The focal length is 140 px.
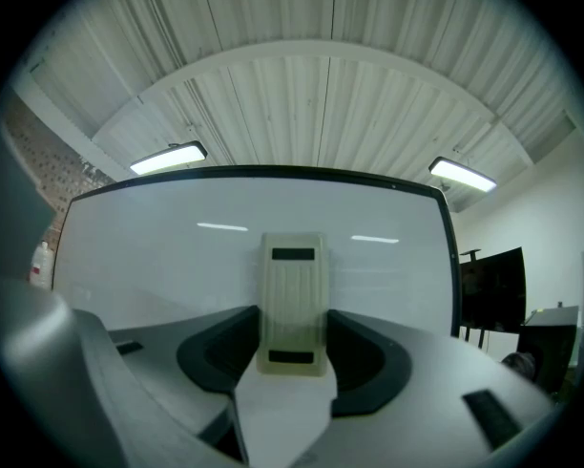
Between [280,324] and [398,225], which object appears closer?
[280,324]

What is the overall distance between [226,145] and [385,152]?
1834 mm

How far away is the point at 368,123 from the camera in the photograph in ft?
3.480

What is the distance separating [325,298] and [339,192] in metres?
0.130

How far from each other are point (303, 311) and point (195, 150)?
56.55 inches

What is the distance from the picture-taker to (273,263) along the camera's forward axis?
0.101 meters

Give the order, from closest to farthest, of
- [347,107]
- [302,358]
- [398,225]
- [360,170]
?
[302,358]
[398,225]
[347,107]
[360,170]

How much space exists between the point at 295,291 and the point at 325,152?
1744 mm

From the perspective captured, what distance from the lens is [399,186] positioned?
0.165 m

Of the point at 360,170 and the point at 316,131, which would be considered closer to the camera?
the point at 316,131

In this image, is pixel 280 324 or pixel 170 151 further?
pixel 170 151

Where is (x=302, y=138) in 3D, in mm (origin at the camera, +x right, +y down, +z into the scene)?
(103, -997, 1344)

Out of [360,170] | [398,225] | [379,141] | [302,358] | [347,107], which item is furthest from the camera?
[360,170]

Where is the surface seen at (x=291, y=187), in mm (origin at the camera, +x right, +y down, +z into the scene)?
(-1, -61, 183)

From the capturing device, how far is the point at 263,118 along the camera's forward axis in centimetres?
113.2

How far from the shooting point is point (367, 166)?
1.611 metres

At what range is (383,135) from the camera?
1.139 metres

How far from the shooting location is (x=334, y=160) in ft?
5.247

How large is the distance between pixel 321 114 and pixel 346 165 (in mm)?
769

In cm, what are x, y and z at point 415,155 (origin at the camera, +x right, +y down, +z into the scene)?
(145.8, -92.9, 125.2)

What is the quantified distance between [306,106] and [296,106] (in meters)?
0.091

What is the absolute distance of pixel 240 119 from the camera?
113.2cm

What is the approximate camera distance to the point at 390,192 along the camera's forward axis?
0.165 metres
